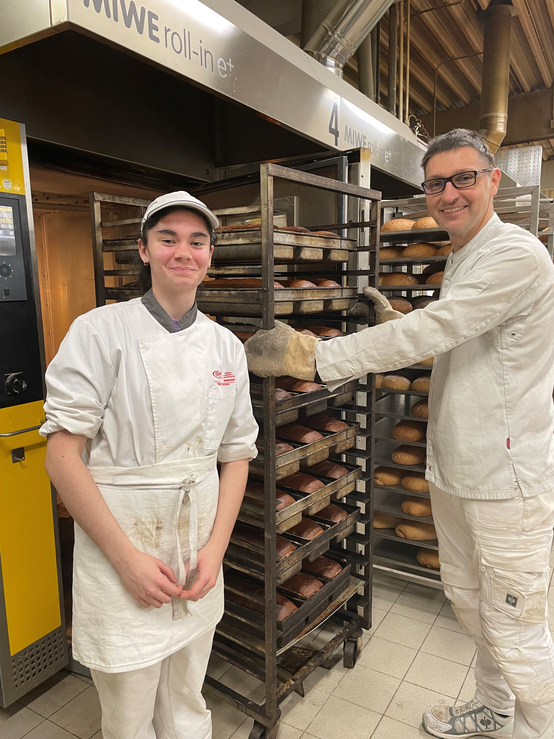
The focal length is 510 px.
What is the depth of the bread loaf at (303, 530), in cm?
200.6
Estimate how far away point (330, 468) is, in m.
2.125
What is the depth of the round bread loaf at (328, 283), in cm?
196.3
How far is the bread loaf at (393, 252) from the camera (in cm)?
283.6
